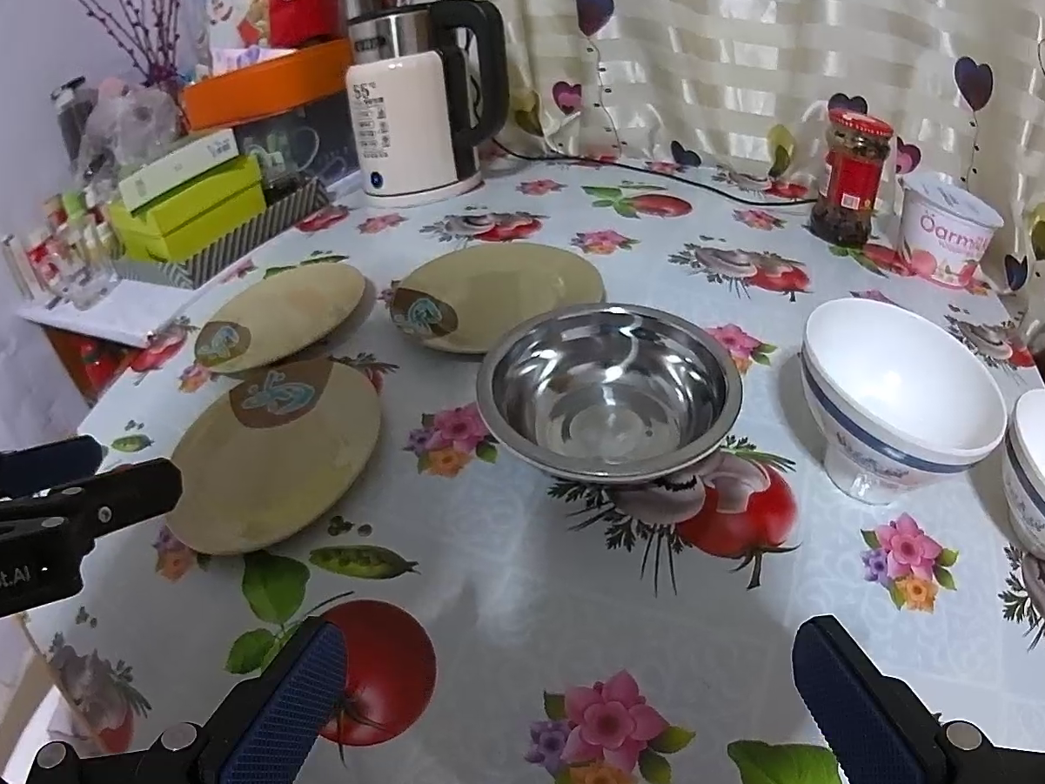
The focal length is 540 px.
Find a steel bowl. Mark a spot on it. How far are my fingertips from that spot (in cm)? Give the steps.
Where the fingertips would meet: at (570, 614), depth: about 12.9 cm
Steel bowl: at (610, 398), depth: about 30.2 cm
Forward = object depth - fingertip depth = 30.2 - 12.9 = 17.3 cm
Right of the fingertips: about 2.4 cm
Down from the fingertips: about -7.5 cm
Total distance = sqrt(forward^2 + right^2 + down^2) = sqrt(17.3^2 + 2.4^2 + (-7.5)^2) = 19.0 cm
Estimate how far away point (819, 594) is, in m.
0.216
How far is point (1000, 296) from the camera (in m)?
0.456
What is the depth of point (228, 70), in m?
0.458
